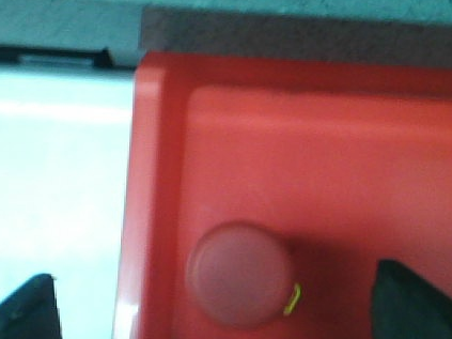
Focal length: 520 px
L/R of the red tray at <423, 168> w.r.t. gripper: Right
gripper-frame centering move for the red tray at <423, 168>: Right 10.5 cm; down 2.6 cm
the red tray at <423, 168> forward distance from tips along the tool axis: 15.5 cm
